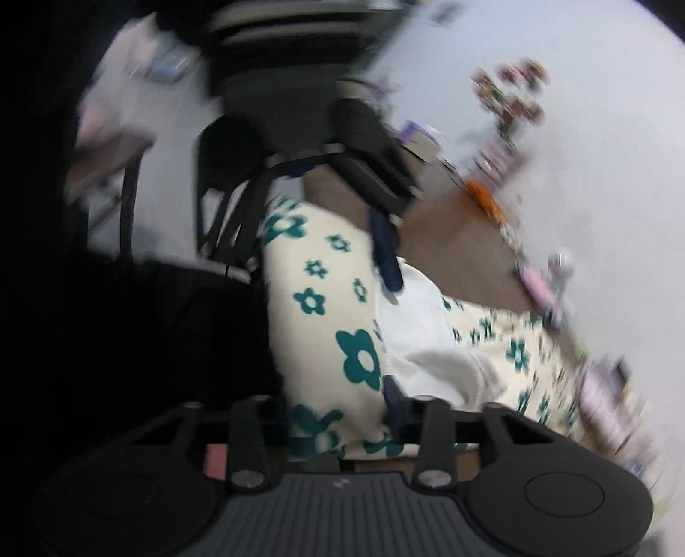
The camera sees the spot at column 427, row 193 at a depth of 58.8 centimeters.
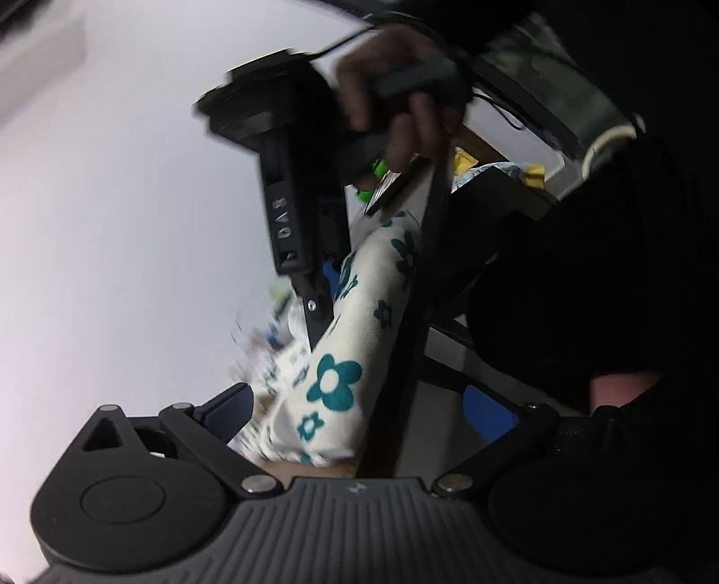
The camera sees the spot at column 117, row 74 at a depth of 84.2 centimeters.
